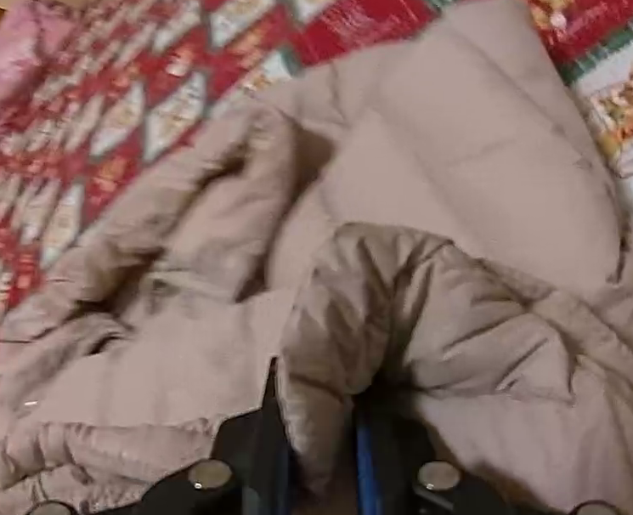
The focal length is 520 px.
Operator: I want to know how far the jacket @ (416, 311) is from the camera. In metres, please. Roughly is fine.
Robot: approx. 0.11 m
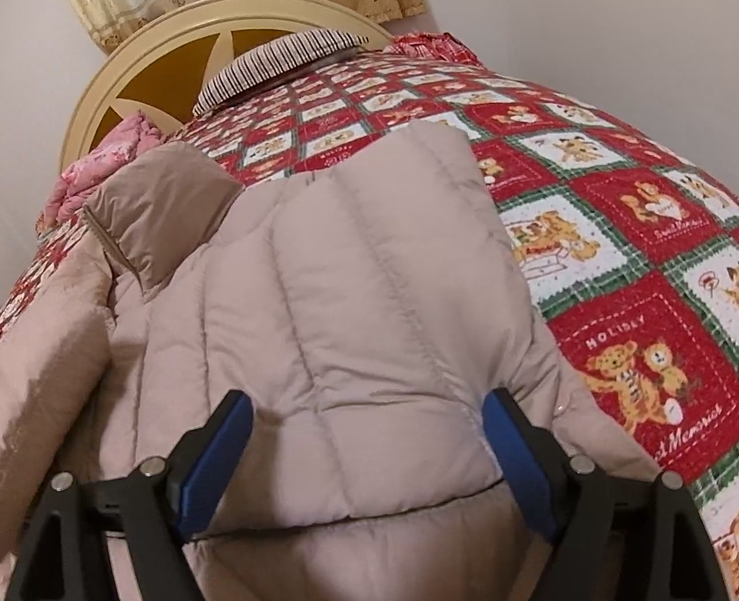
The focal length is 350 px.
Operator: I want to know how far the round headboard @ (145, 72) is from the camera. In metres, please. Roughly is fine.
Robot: approx. 1.03 m
